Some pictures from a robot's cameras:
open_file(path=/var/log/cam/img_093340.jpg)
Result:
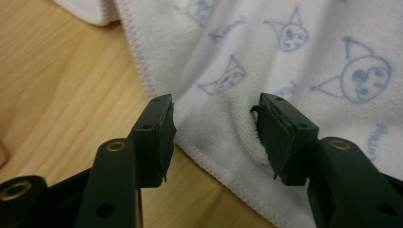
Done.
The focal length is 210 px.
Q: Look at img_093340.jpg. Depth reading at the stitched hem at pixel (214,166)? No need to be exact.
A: 0.10m.
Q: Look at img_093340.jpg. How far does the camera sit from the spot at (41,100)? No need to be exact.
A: 0.13m.
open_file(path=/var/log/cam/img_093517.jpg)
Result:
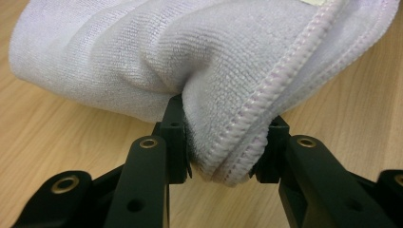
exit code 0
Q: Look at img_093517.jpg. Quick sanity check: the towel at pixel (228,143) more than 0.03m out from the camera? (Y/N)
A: Y.
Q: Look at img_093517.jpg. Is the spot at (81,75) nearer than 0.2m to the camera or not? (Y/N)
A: Y.
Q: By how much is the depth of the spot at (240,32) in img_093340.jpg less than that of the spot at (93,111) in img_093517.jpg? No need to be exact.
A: 0.06m.
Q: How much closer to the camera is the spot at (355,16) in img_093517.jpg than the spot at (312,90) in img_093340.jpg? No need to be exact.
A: 0.04m.
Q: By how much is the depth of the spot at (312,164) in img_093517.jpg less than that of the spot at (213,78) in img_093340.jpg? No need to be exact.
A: 0.05m.
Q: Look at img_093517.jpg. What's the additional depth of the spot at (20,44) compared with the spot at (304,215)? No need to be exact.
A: 0.05m.
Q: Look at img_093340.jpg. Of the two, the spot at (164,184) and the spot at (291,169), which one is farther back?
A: The spot at (164,184).
